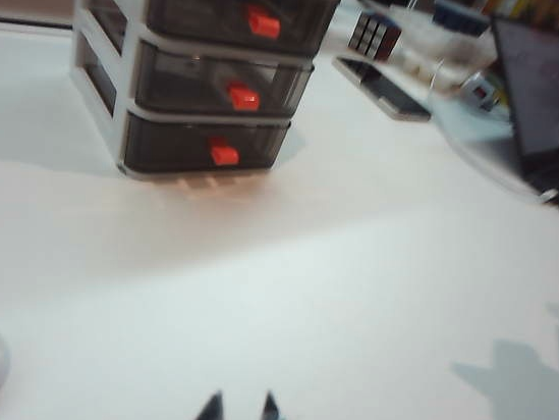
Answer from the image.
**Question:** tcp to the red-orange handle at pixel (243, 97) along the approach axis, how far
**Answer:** 0.252 m.

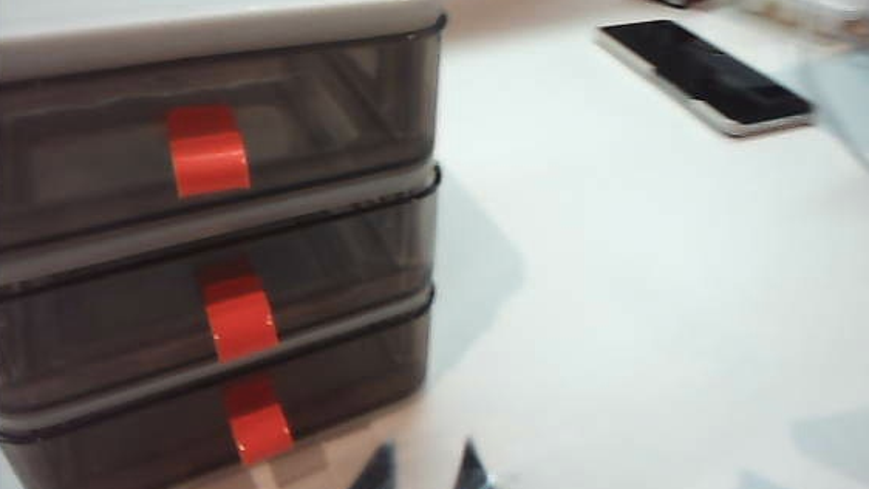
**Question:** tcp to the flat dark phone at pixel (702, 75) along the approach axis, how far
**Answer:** 0.413 m.

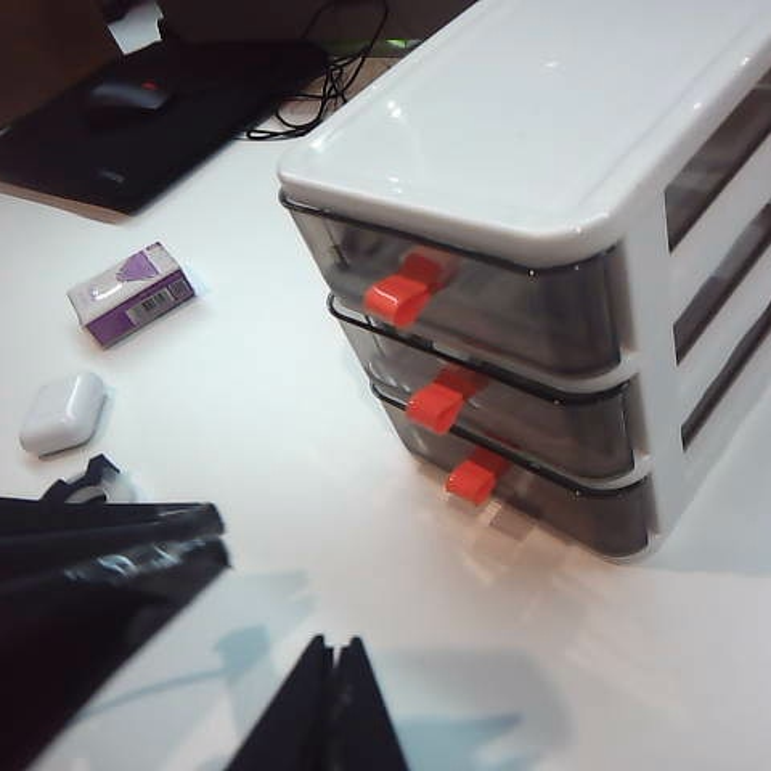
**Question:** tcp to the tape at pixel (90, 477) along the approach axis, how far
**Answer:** 0.240 m.

